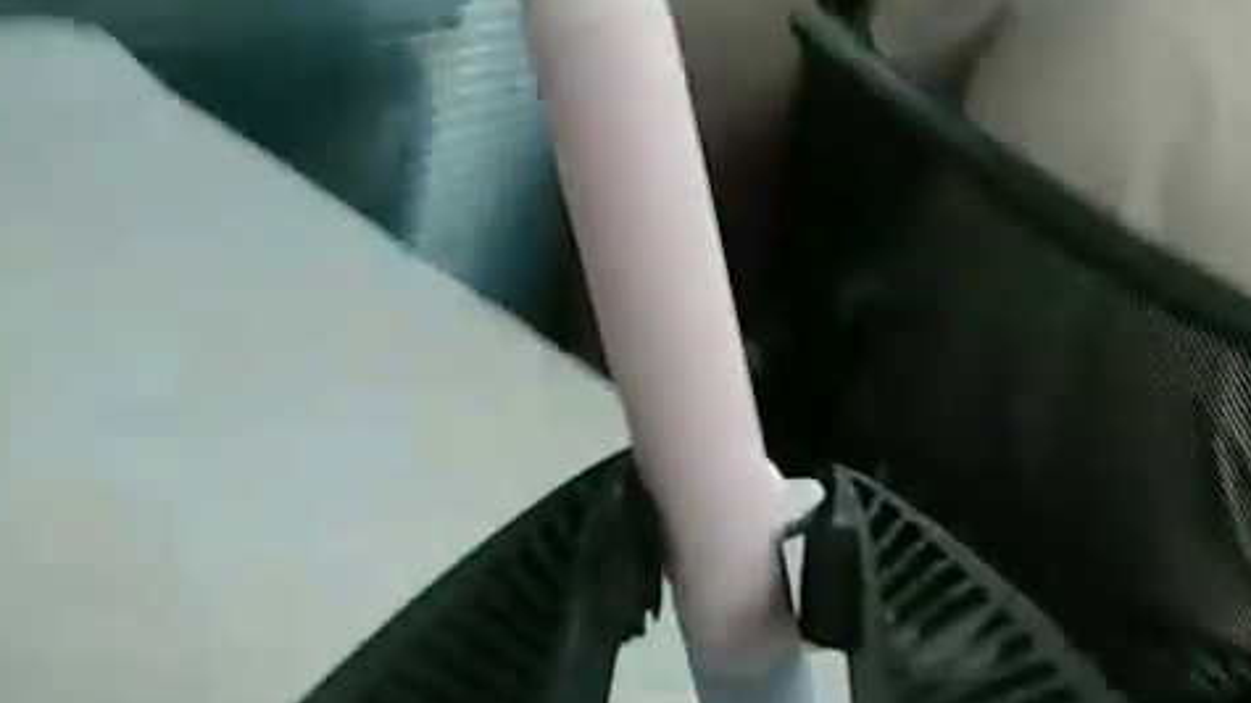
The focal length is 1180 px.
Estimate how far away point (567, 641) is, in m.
0.103
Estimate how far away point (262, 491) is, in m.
0.499
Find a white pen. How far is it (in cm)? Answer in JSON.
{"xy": [625, 154], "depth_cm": 12.1}
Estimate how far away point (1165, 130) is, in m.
0.725
